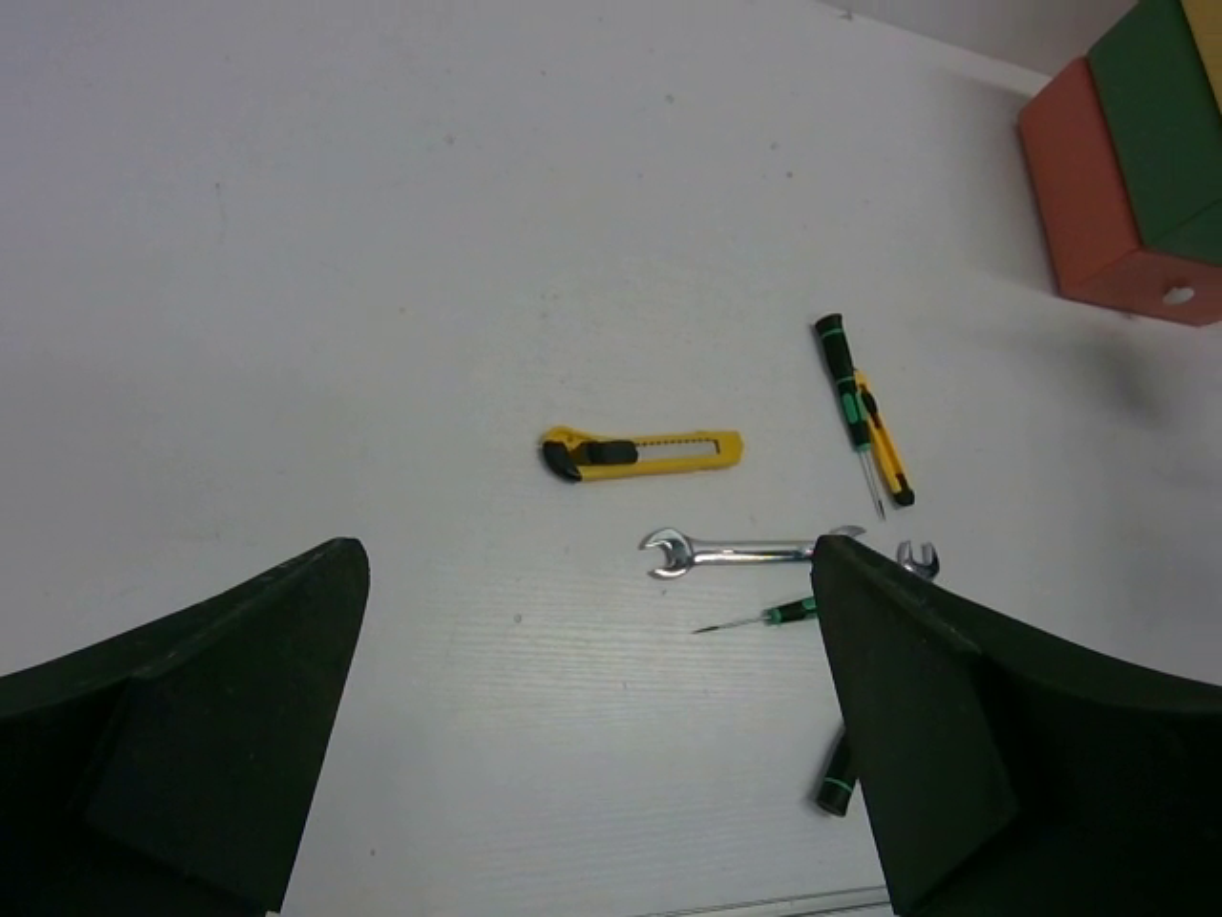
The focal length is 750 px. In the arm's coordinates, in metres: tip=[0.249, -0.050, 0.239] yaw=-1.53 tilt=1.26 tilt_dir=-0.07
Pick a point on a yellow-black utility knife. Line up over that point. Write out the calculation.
Yellow-black utility knife: at (640, 453)
Spot straight below the gripper: (444, 666)
Gap right in the picture ~ 0.104 m
Gap up in the picture ~ 0.125 m
Picture right, in the arm's axes = (cos(yaw), sin(yaw)) = (cos(-1.53), sin(-1.53)) = (0.041, -0.999)
Picture up, in the arm's axes = (-sin(yaw), cos(yaw)) = (0.999, 0.041)
Move = gap right * picture right + gap up * picture up = 0.104 * (0.041, -0.999) + 0.125 * (0.999, 0.041) = (0.129, -0.099) m
Goal = tip + move = (0.249, -0.050) + (0.129, -0.099) = (0.378, -0.149) m
Distance to move = sqrt(0.129**2 + (-0.099)**2) = 0.163 m
Lined up already (within 0.02 m)? 0.163 >= 0.02, so no
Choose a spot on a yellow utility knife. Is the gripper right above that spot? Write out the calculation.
Yellow utility knife: at (881, 438)
Spot straight below the gripper: (444, 666)
Gap right in the picture ~ 0.279 m
Gap up in the picture ~ 0.157 m
Picture right, in the arm's axes = (cos(yaw), sin(yaw)) = (cos(-1.53), sin(-1.53)) = (0.041, -0.999)
Picture up, in the arm's axes = (-sin(yaw), cos(yaw)) = (0.999, 0.041)
Move = gap right * picture right + gap up * picture up = 0.279 * (0.041, -0.999) + 0.157 * (0.999, 0.041) = (0.168, -0.272) m
Goal = tip + move = (0.249, -0.050) + (0.168, -0.272) = (0.417, -0.322) m
Distance to move = sqrt(0.168**2 + (-0.272)**2) = 0.320 m
Lined up (within 0.02 m)? 0.320 >= 0.02, so no
